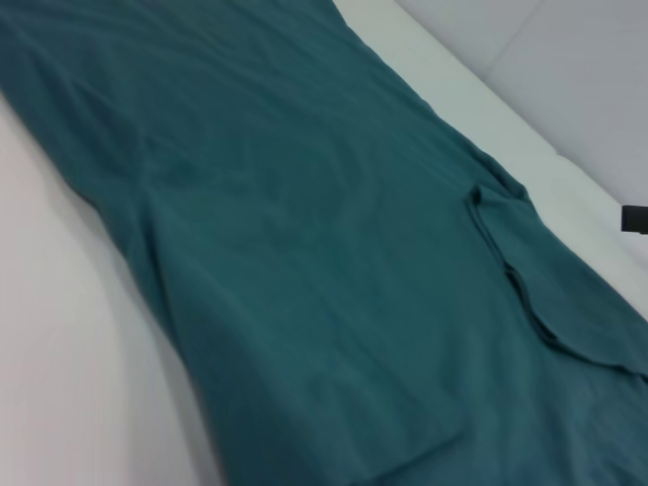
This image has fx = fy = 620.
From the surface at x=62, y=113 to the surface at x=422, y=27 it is 91.9 cm.
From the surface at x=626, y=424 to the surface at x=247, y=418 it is 28.8 cm.
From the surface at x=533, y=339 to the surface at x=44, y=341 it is 31.6 cm.
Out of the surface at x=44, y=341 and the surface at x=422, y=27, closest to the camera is the surface at x=44, y=341.
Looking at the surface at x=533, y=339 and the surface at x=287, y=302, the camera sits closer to the surface at x=287, y=302.
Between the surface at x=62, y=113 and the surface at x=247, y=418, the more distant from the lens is the surface at x=62, y=113.
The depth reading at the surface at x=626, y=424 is 40.0 cm.
